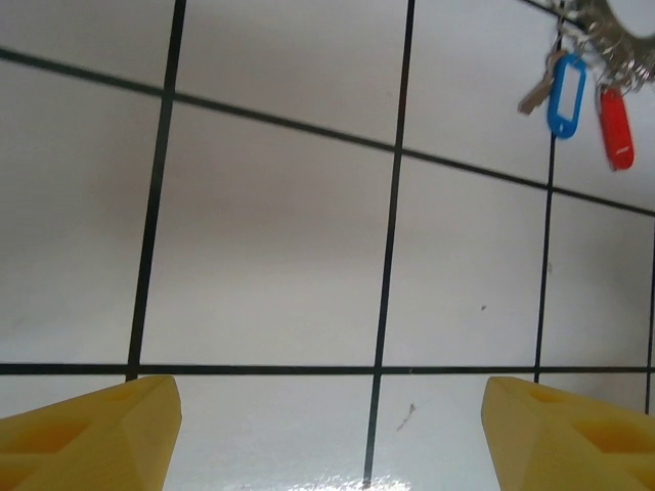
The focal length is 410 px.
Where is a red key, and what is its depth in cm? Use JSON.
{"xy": [615, 125], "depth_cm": 23.9}
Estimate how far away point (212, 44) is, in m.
0.155
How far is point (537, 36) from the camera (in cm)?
22.2
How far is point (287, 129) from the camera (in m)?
0.166
